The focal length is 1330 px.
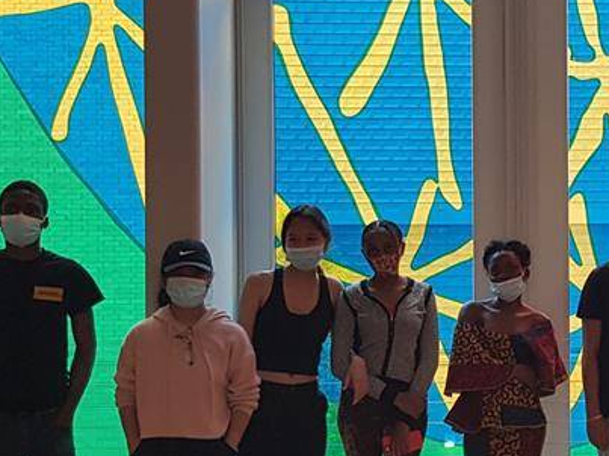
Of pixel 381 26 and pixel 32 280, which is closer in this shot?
pixel 32 280

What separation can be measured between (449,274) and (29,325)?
1818 millimetres

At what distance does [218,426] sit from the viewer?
4.36m

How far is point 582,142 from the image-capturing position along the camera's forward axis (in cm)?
551

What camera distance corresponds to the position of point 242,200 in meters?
5.74

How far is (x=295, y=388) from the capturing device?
15.3ft

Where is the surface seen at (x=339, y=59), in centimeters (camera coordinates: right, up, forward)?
(15, 71, 571)

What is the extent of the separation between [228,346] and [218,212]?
0.90m

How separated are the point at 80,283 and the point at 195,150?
0.62m

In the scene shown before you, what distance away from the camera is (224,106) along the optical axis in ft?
17.8

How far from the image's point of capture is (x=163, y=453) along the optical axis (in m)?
4.37

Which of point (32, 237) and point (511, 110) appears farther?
point (511, 110)

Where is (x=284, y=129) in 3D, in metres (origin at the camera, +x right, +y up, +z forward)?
(-0.07, 0.42, 5.74)

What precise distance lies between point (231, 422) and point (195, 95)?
1208mm

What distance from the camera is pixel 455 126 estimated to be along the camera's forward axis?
560cm

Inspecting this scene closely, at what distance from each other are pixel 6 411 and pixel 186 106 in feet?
3.95

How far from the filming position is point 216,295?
203 inches

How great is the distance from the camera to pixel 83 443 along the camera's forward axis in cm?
579

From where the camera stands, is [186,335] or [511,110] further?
[511,110]

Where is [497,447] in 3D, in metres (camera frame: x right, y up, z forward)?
(0.70, -0.81, 4.82)

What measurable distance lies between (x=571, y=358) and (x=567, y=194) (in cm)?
69
